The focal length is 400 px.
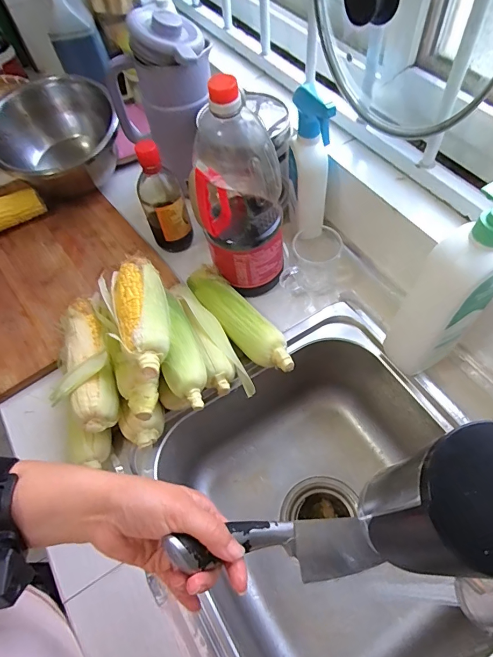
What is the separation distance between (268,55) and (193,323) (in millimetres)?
511

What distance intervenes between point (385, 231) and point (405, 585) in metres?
0.57

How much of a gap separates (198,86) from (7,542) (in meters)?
0.61

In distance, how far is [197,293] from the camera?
608mm

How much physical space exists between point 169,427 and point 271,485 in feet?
0.74

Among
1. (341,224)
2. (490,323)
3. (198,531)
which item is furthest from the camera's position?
(341,224)

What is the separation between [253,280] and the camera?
61.5cm

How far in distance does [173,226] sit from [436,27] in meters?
0.45

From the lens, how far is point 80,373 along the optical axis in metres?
0.47

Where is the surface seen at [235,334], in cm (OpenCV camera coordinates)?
(-1.4, 1.0, 55.5)

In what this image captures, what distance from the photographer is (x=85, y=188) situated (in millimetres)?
745

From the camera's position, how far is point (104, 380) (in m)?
0.48

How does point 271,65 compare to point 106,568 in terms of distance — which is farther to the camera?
point 271,65

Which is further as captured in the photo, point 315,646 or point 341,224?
point 341,224

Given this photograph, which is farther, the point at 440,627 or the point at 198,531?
the point at 440,627

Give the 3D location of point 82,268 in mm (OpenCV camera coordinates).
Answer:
(-277, -101, 693)

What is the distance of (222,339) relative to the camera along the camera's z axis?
54.2 centimetres

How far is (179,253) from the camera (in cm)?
71.8

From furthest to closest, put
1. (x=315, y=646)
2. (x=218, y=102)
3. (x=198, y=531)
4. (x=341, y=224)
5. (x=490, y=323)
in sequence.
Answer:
(x=341, y=224), (x=315, y=646), (x=490, y=323), (x=218, y=102), (x=198, y=531)

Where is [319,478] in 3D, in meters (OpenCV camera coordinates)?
(0.124, 0.254, 0.657)

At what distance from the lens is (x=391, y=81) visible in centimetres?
57.6

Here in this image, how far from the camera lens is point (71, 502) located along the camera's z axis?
0.983ft

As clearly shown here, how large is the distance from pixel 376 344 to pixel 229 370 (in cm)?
22.4
